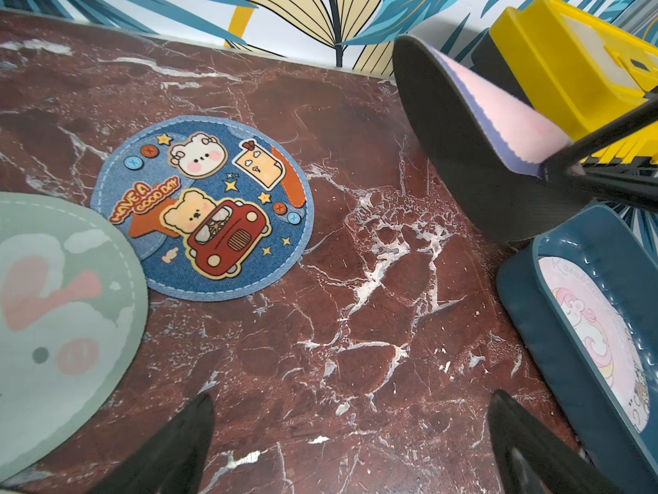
**Question:** Is the mint-green round rabbit coaster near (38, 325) less than 10 inches from where the fingers end? Return a boolean.
**Answer:** true

**Question:** Please estimate the fingertips' distance from the red car. No need to be exact.
**Answer:** 8 inches

